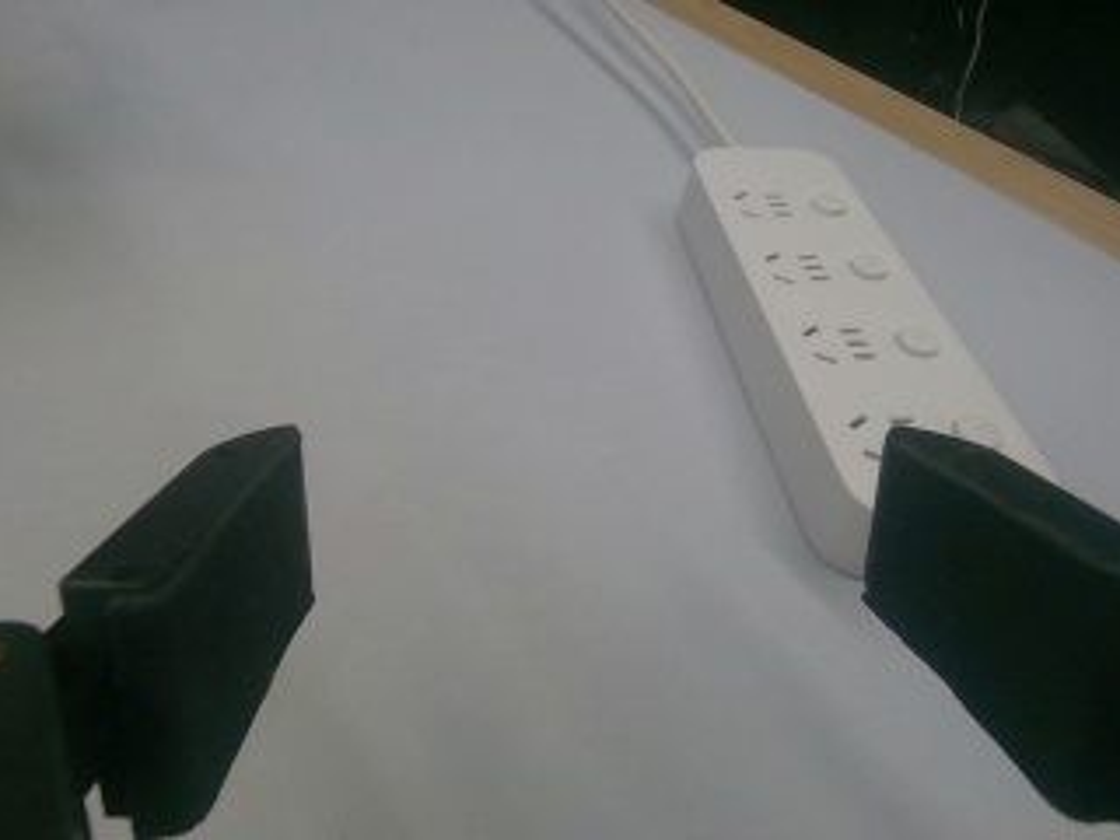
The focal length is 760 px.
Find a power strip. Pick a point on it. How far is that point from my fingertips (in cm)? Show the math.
Where the fingertips would meet: at (562, 463), depth ≈ 11.2 cm
Power strip: at (855, 365), depth ≈ 25.2 cm
Forward = object depth - fingertip depth = 25.2 - 11.2 = 14.0 cm
Right of the fingertips ≈ 10.8 cm
Down from the fingertips ≈ -2.4 cm
Distance = √(forward² + right² + down²) = √(14.0² + 10.8² + (-2.4)²) = 17.8 cm
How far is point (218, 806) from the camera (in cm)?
17.9
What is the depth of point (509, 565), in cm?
23.0
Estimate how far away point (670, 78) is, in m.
0.458
